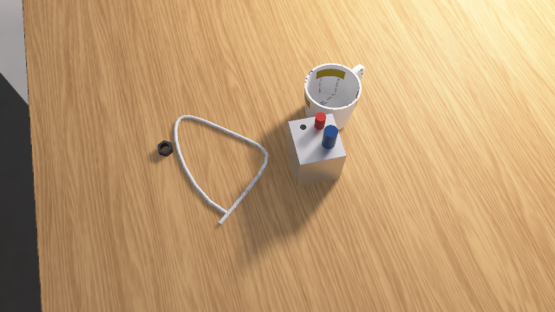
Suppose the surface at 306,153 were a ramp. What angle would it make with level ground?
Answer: about 0 deg
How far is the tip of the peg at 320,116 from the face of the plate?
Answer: about 2.2 cm
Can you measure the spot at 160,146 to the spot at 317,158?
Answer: about 22.9 cm
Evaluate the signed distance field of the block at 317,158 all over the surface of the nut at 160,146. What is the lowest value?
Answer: about 16.2 cm
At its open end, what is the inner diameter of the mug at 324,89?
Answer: about 7.3 cm
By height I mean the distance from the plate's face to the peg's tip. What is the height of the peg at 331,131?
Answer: about 3.0 cm
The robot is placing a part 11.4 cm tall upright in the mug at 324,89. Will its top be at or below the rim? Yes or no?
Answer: no
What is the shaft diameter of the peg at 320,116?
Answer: about 1.4 cm
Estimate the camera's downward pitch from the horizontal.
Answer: about 62 deg
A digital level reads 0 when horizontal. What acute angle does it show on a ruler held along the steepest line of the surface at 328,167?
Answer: about 90 deg
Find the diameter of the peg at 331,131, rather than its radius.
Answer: about 1.8 cm
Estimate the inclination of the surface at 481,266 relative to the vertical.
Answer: about 90 deg
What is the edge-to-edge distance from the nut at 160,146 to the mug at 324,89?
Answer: about 19.9 cm
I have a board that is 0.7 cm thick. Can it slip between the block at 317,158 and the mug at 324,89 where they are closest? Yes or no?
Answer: no
